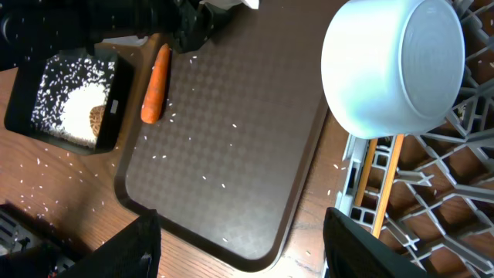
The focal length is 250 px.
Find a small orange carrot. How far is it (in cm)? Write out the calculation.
Pixel: (155, 83)
Edges: (148, 122), (165, 44)
Size in the image = √((165 − 148)² + (122 − 44)²) = 80 px
True size ≈ 13.5 cm
Distance from the camera = focal length × true size ÷ size in the image = 250 × 13.5 ÷ 80 = 42.2 cm
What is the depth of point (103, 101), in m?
0.46
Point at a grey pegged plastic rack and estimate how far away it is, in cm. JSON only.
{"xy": [463, 177], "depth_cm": 26.7}
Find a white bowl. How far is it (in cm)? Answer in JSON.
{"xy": [397, 66], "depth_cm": 15.9}
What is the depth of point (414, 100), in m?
0.17
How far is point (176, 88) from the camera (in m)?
0.41
